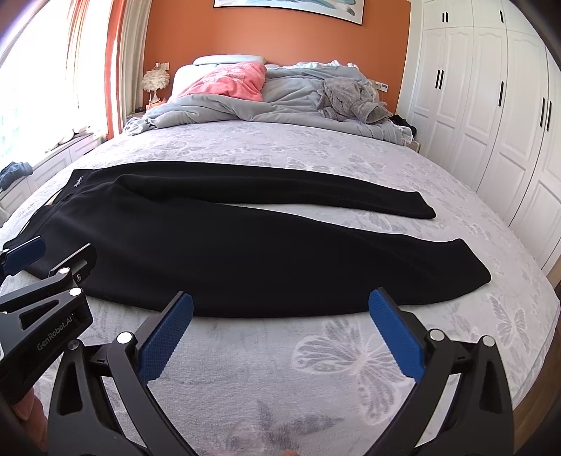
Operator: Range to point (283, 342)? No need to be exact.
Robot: Around 0.17 metres.
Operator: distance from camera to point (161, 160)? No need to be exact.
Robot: Around 0.49 metres.
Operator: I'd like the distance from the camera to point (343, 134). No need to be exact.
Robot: Around 1.02 metres.
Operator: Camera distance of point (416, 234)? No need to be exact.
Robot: Around 0.34 metres.
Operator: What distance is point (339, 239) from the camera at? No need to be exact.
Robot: Around 0.28 metres.
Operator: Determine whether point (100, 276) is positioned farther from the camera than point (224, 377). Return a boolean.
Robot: True
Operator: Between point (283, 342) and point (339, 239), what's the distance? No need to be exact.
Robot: Around 0.16 metres.
